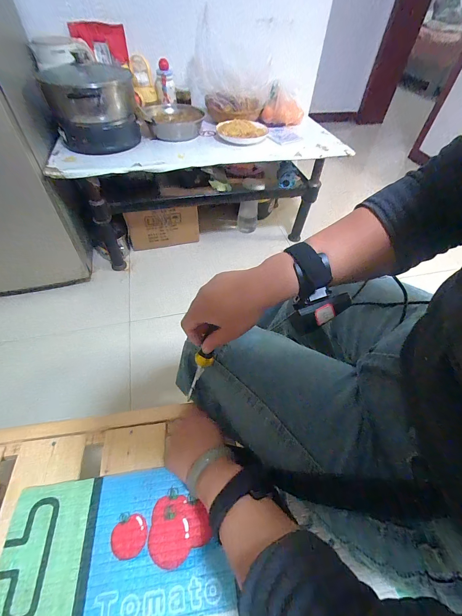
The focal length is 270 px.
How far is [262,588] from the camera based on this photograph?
0.189 m

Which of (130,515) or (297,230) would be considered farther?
(297,230)

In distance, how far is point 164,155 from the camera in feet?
2.953

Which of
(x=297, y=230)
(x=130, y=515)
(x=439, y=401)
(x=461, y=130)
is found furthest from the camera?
(x=461, y=130)

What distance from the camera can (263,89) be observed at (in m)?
1.052

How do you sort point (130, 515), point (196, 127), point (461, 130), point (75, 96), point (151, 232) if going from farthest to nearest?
point (461, 130) > point (151, 232) > point (196, 127) > point (75, 96) > point (130, 515)

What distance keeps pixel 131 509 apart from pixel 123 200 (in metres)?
0.935

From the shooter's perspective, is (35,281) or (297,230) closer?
(35,281)

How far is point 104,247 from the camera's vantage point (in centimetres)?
113.8

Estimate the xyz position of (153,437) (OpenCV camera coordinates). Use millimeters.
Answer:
(-120, 201, 415)

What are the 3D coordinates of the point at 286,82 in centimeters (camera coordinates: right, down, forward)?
(23.7, -95.7, 113.4)

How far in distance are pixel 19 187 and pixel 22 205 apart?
6.0 cm

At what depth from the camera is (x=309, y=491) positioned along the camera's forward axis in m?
0.289

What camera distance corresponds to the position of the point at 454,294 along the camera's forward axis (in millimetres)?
282

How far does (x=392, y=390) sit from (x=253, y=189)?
98.5 cm

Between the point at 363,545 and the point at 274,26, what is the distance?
1457 mm

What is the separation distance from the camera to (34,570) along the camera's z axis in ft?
1.020

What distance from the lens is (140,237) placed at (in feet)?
3.928

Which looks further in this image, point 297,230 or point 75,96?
point 297,230

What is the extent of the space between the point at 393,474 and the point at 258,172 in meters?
1.136

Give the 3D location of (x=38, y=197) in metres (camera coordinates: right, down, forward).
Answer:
(-0.643, -0.370, 0.892)

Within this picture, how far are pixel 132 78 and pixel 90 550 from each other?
1.256 metres

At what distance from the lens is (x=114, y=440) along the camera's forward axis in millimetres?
413
